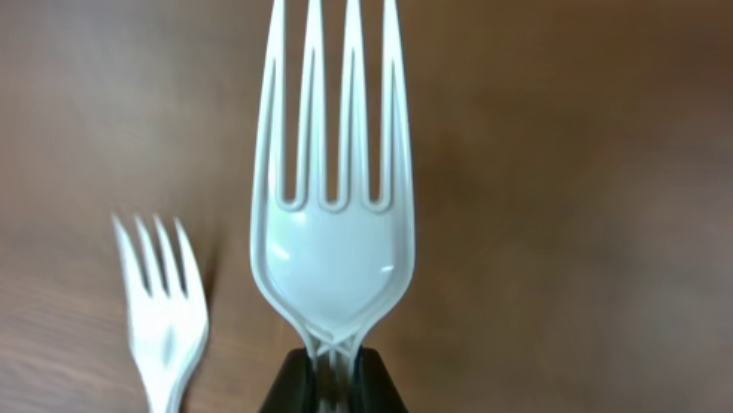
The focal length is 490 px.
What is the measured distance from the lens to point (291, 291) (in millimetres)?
84

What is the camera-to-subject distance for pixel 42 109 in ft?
0.525

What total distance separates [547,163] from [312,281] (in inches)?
4.93

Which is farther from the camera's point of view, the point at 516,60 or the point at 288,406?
the point at 516,60

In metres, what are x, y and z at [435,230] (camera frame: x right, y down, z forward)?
(0.025, 0.009, 0.178)

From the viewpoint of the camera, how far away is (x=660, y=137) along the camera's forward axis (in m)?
0.184

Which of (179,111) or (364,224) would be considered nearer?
(364,224)

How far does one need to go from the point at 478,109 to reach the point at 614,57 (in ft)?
0.176

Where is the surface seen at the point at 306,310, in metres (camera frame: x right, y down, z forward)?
(-0.011, 0.019, 0.086)

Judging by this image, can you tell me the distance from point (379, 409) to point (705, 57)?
0.188 meters

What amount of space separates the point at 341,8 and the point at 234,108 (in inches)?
2.02

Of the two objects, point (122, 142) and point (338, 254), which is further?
point (122, 142)

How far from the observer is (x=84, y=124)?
16.2 cm

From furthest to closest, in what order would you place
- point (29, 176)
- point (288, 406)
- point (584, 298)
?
point (584, 298) → point (29, 176) → point (288, 406)

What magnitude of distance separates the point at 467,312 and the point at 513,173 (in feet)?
0.176

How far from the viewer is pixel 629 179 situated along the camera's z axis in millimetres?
184

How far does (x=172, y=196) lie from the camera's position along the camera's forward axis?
6.58 inches

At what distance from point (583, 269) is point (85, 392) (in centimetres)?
18.9

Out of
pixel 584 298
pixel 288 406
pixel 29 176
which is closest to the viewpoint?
pixel 288 406

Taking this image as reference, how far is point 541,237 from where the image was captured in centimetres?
18.3

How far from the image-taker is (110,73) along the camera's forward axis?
0.529 feet

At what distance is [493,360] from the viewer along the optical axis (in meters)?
0.185

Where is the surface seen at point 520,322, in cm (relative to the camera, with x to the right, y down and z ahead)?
(5.7, 4.4, 18.5)
